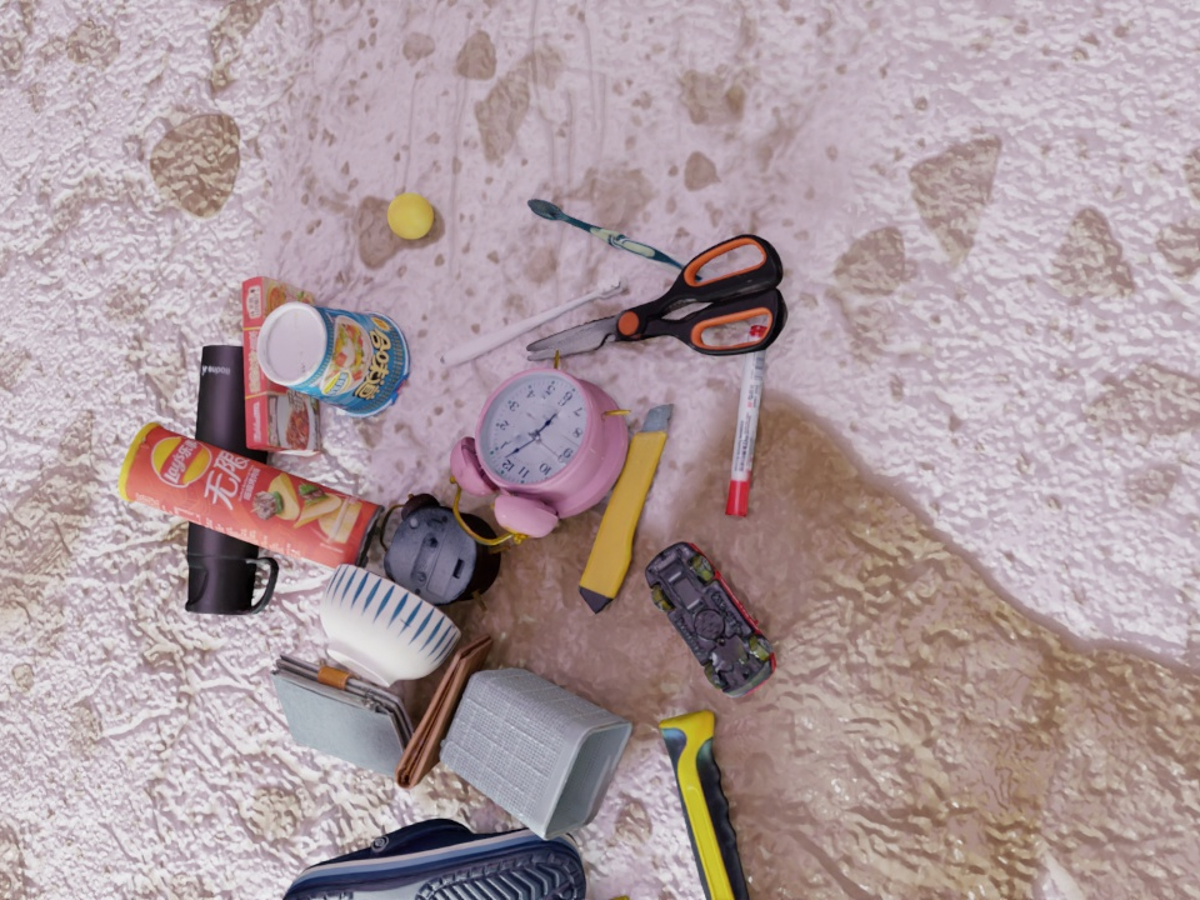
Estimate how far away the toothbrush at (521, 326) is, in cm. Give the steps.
Edges: (440, 364), (624, 284)
Actual size parallel to the image plane ≈ 16.7 cm
Size in the image = √((624 - 440)² + (364 - 284)²) = 201 px
Focal length ≈ 1150 px
Distance from the camera = focal length · actual size / size in the image = 1150 · 16.7 / 201 = 95.5 cm
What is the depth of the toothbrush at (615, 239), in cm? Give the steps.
Edges: (527, 202), (684, 266)
Actual size parallel to the image plane ≈ 13.7 cm
Size in the image = √((684 - 527)² + (266 - 202)²) = 170 px
Distance from the camera = focal length · actual size / size in the image = 1150 · 13.7 / 170 = 92.7 cm
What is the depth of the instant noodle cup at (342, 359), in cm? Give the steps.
Edges: (257, 359), (410, 359)
Actual size parallel to the image plane ≈ 13.2 cm
Size in the image = 410 - 257 = 153 px
Distance from the camera = focal length · actual size / size in the image = 1150 · 13.2 / 153 = 99.2 cm
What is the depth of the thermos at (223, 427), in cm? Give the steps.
Edges: (236, 345), (230, 614)
Actual size parallel to the image plane ≈ 24.7 cm
Size in the image = √((236 - 230)² + (614 - 345)²) = 269 px
Distance from the camera = focal length · actual size / size in the image = 1150 · 24.7 / 269 = 105.6 cm
